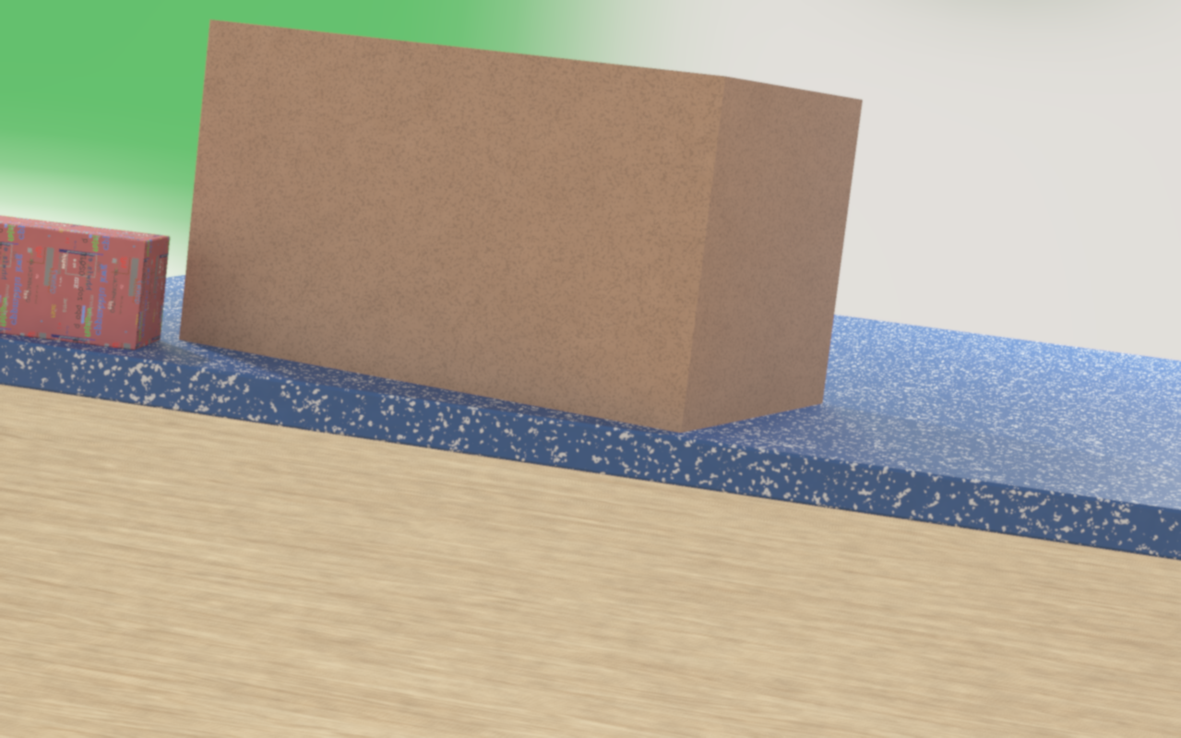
- point [586, 478] distance from viewpoint: 20 feet
- real distance point [632, 123] to point [586, 478]: 15 feet
- viewer distance to point [132, 368]: 5 feet
- range delta point [694, 634] minus point [632, 123]: 10 feet
- straight-line distance point [132, 368] to point [1118, 599]: 13 feet
